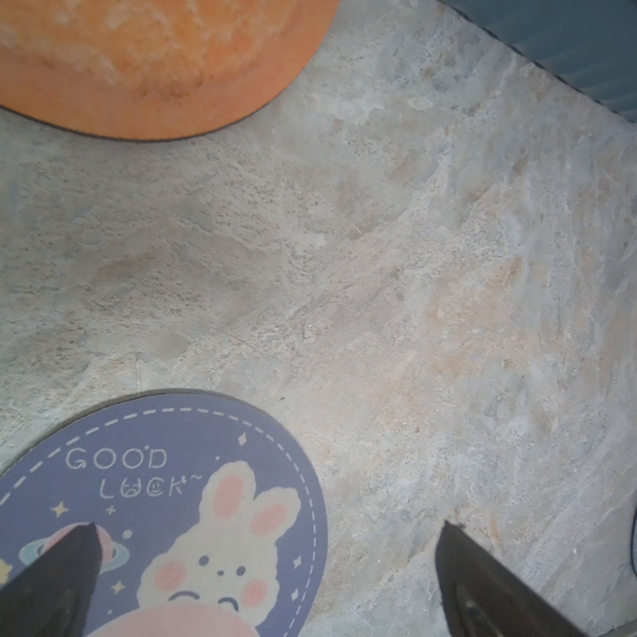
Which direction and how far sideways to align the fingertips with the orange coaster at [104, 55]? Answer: 6.1 cm left, roughly.
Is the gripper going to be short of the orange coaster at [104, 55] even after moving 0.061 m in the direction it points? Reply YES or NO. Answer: YES
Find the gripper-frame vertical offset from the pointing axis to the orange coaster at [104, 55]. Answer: The gripper should go 11.2 cm up.
